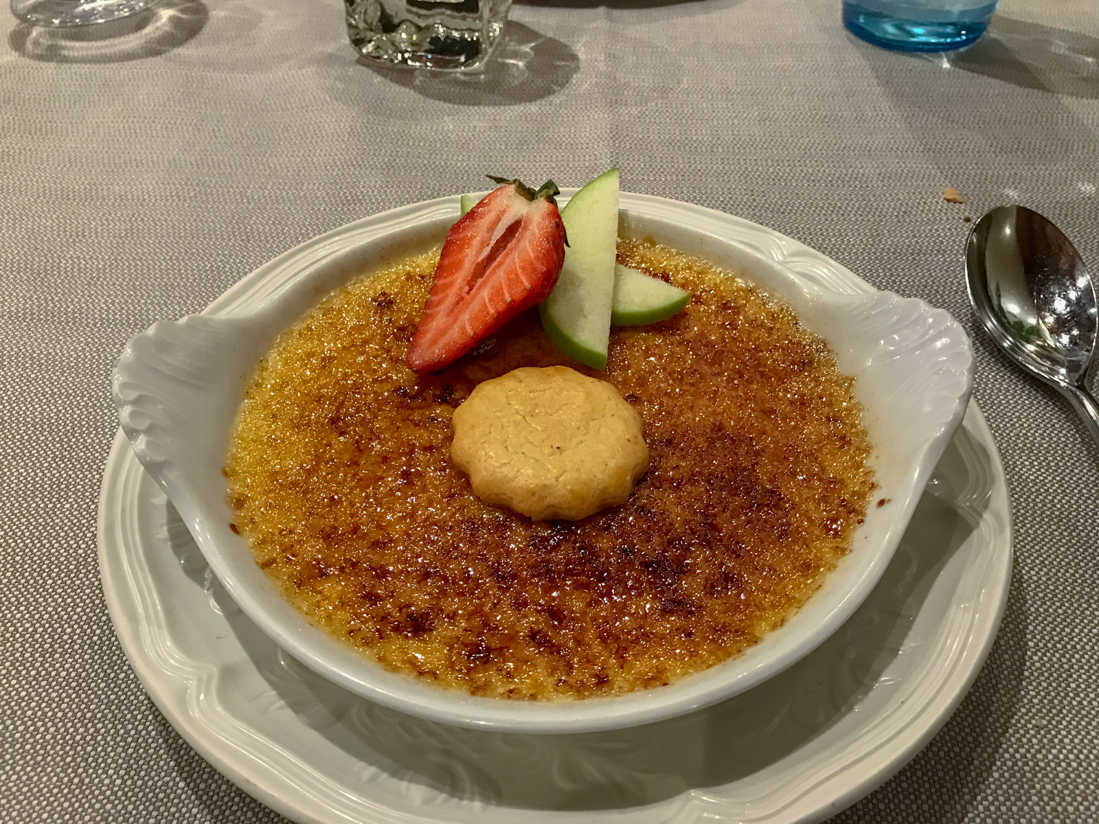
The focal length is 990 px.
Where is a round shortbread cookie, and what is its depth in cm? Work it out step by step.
Position in the image: (549, 443)
Edge pixels: (455, 430), (646, 459)
Size in the image = sqrt((646 - 455)**2 + (459 - 430)**2) = 193 px
Real size ~ 3.8 cm
Depth = focal length * real size / size in the image = 990 * 3.8 / 193 = 19.5 cm
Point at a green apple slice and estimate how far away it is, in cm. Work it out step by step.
Position in the image: (585, 275)
Edge pixels: (576, 358), (602, 174)
Size in the image = sqrt((602 - 576)**2 + (358 - 174)**2) = 186 px
Real size ~ 4.2 cm
Depth = focal length * real size / size in the image = 990 * 4.2 / 186 = 22.4 cm
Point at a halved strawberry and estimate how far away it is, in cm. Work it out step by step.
Position in the image: (489, 270)
Edge pixels: (417, 369), (553, 182)
Size in the image = sqrt((553 - 417)**2 + (369 - 182)**2) = 231 px
Real size ~ 5.0 cm
Depth = focal length * real size / size in the image = 990 * 5.0 / 231 = 21.4 cm
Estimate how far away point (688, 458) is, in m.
0.20
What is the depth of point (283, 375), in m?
0.22
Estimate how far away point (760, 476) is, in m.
0.20
